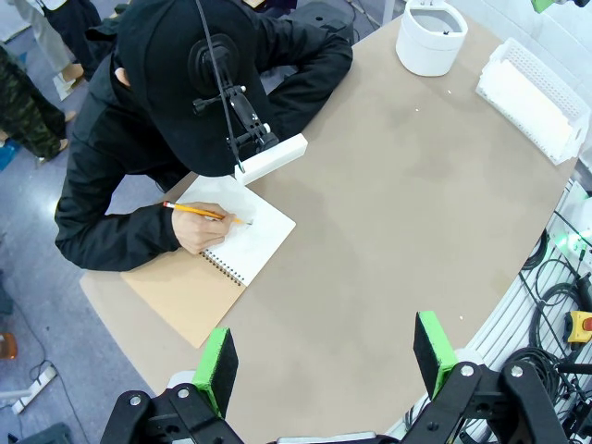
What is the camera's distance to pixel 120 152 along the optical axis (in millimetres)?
545

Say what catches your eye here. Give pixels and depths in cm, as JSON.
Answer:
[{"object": "page", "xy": [248, 237], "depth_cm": 58.6}]

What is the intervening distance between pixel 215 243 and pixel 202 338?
0.17 m

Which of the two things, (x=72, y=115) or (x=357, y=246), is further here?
(x=72, y=115)

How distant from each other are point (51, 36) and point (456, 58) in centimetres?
212.5

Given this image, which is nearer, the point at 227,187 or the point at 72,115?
the point at 227,187

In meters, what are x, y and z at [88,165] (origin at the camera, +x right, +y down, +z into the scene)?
(-0.369, -0.110, 0.511)

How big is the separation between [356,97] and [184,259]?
1.553 ft

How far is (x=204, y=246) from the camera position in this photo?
21.80 inches

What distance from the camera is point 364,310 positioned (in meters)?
0.55

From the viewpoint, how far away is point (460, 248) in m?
0.57

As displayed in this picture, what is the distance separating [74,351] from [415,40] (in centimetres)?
184.2

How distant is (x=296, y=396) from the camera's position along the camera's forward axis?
0.51 metres

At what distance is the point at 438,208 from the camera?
59.0 cm

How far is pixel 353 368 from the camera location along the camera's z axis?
519 mm

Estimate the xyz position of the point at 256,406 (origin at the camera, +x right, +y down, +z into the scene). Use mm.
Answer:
(-65, 303, 506)

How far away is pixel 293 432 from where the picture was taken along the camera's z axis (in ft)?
1.61

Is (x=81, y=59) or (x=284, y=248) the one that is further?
(x=81, y=59)
